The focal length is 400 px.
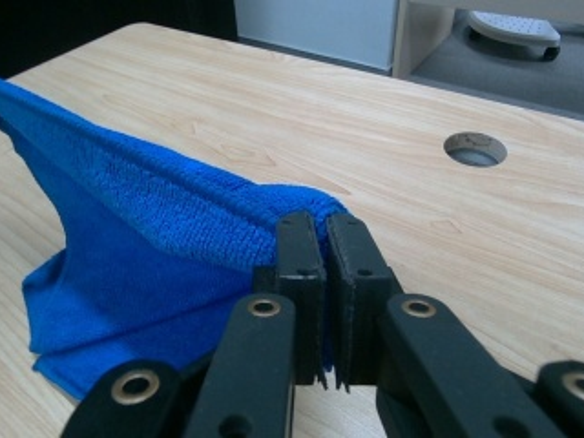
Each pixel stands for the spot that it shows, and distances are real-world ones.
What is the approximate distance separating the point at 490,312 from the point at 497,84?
1559 mm

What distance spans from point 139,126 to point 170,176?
0.303m

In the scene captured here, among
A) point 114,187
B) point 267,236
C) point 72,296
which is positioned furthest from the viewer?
point 72,296

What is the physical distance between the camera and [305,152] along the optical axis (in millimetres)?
351

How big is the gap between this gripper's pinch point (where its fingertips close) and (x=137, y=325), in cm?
14.8

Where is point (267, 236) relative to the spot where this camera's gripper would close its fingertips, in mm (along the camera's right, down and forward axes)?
(-13, -4, 0)

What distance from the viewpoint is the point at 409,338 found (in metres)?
0.062

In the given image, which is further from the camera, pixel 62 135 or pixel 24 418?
pixel 24 418

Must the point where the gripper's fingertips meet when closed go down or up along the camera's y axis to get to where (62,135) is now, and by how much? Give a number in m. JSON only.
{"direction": "up", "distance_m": 0.044}

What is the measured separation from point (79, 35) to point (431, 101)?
1.239 meters

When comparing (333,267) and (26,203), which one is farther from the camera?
(26,203)

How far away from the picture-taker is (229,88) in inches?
17.49

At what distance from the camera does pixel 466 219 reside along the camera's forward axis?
0.930 feet

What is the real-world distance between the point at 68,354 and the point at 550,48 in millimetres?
1956

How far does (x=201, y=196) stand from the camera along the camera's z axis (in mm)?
122

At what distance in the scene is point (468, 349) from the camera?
6.0 centimetres

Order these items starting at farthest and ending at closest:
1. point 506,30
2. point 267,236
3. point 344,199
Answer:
point 506,30, point 344,199, point 267,236

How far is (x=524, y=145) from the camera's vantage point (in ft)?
1.109

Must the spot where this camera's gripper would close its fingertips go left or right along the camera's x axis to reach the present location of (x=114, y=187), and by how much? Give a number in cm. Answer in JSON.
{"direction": "left", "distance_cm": 7.8}

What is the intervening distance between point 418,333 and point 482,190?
273 millimetres

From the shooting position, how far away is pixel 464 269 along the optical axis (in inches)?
10.00

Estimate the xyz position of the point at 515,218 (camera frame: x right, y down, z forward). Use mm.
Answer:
(157, -1, 281)

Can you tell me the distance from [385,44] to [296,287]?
1595 mm

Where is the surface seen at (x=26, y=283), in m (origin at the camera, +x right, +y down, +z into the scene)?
(-0.175, 0.043, 0.255)

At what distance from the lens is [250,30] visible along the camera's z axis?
178.9cm

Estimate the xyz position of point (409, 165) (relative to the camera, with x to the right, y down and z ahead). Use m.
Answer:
(0.097, -0.044, 0.329)

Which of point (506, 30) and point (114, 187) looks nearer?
point (114, 187)
